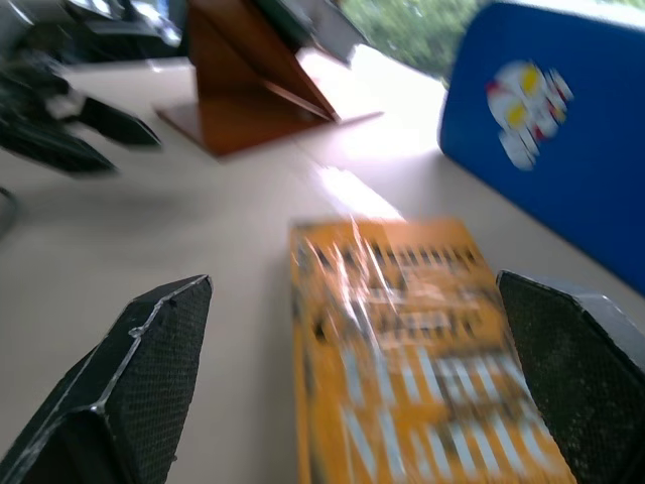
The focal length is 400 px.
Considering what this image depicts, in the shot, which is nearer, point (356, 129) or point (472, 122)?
point (472, 122)

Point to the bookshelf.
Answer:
[252, 92]

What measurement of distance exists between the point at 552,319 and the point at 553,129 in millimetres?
333

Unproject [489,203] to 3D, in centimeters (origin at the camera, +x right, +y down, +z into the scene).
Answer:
(17.8, -3.9, 41.0)

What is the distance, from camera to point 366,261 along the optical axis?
288 mm

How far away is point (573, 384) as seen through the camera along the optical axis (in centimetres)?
7.1

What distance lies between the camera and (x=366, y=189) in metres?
0.41

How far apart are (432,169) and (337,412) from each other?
1.070ft

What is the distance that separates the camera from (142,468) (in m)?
0.06

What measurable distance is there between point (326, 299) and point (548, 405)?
0.19 meters

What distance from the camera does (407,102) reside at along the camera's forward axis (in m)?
0.61

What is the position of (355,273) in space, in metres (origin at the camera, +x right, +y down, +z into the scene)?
(0.027, 0.023, 0.279)

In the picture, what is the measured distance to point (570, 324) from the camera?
0.07m

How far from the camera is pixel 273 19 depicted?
0.40 m

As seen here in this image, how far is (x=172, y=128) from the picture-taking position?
47.6 cm

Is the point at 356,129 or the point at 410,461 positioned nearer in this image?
the point at 410,461

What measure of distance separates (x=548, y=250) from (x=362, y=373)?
0.24 metres

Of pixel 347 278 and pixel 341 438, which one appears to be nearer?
pixel 341 438
